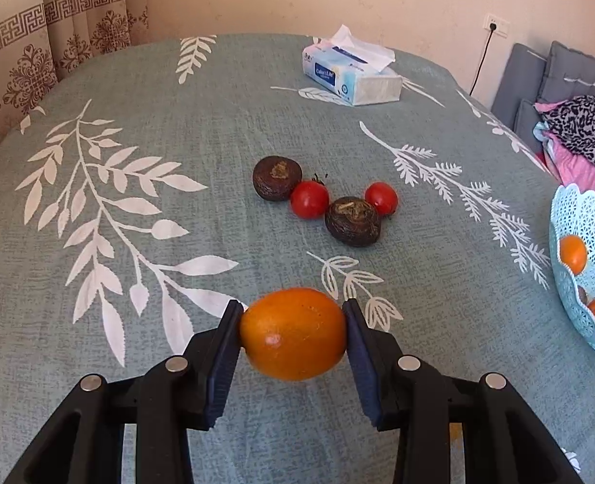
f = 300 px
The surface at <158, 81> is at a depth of 34.4 centimetres.
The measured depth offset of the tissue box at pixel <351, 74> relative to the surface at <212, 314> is 14.7 centimetres.
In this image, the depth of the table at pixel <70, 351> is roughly 13.4 centimetres.
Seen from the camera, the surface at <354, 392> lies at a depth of 14.7 centimetres.
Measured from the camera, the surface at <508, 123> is 118.5 centimetres away.
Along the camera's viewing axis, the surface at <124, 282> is 17.1 centimetres out.
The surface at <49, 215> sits 18.9 centimetres from the camera.
